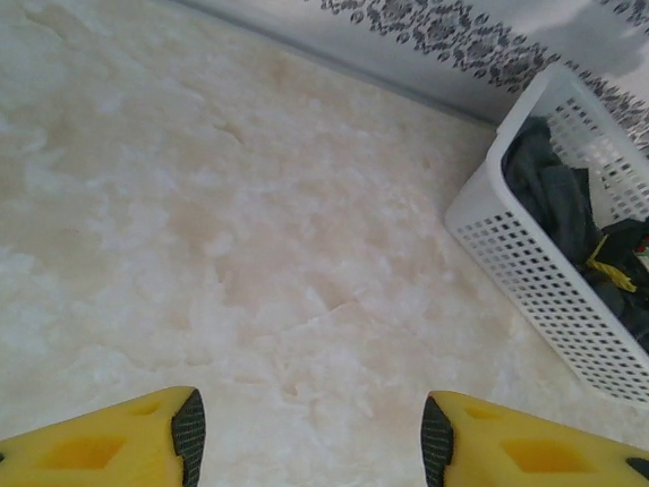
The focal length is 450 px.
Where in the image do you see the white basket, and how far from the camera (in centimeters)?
(521, 256), 41.3 centimeters

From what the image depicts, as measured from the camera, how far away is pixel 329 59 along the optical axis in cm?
50.1

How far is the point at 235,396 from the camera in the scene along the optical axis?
30.9cm

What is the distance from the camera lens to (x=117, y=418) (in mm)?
74

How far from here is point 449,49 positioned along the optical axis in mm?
505

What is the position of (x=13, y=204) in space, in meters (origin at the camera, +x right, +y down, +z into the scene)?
(-0.202, -0.025, 0.280)

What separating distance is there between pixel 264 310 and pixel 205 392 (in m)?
0.074

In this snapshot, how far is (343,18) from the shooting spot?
18.05 inches

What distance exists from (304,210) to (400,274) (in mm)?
112

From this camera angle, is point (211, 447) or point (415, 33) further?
point (415, 33)

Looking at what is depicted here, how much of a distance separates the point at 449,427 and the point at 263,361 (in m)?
0.266

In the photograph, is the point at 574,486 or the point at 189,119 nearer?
the point at 574,486

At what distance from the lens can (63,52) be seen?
33.1 cm

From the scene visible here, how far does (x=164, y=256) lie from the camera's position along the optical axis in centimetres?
31.8

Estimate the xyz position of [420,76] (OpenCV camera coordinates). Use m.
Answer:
(0.116, -0.201, 0.540)

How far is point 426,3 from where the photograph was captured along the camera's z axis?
0.450m

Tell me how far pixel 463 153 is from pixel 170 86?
13.52 inches

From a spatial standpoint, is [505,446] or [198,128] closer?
[505,446]
